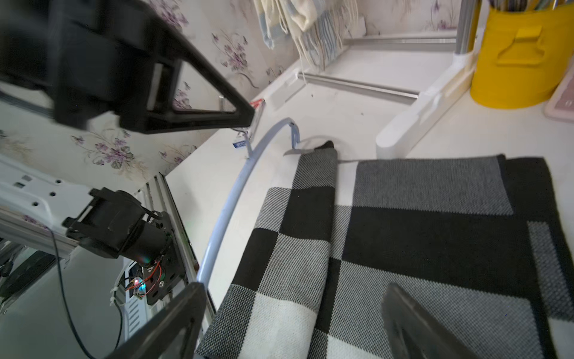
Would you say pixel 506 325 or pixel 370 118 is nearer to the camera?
pixel 506 325

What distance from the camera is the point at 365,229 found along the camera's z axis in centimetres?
25.8

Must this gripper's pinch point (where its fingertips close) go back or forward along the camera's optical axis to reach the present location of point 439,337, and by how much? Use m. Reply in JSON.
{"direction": "back", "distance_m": 0.034}

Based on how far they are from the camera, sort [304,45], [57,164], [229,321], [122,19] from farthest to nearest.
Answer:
[57,164], [304,45], [229,321], [122,19]

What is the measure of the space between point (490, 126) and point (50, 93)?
43.9 centimetres

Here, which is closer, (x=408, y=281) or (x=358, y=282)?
(x=408, y=281)

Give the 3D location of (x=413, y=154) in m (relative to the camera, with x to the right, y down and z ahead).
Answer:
(0.187, -0.034, 0.302)

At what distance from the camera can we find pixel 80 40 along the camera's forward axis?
92 millimetres

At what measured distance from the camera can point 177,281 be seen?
0.340m

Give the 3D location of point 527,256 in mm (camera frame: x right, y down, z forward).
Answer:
(216, 66, 182)

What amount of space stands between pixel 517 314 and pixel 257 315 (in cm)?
23.1

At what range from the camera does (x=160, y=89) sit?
126 mm

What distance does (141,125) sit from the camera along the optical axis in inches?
4.94

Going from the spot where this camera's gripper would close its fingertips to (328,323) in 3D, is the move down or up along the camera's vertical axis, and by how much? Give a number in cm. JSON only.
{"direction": "down", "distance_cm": 9.4}

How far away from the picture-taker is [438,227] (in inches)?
8.86

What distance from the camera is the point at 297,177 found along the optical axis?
0.339 metres

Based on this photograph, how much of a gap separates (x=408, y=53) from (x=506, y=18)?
0.813ft

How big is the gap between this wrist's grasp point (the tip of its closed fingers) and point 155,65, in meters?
0.138

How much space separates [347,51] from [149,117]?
63.1 cm

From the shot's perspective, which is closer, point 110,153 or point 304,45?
point 304,45

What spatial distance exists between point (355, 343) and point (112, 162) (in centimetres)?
69.7

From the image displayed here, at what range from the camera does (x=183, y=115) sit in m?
0.139

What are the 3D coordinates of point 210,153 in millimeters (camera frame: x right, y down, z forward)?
(-226, -68, 575)

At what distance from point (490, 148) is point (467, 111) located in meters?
0.077

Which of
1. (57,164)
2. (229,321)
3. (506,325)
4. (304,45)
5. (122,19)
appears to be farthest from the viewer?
(57,164)

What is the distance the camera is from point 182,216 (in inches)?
17.72

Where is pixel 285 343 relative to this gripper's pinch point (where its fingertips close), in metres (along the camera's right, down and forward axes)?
(-0.004, 0.098, 0.099)
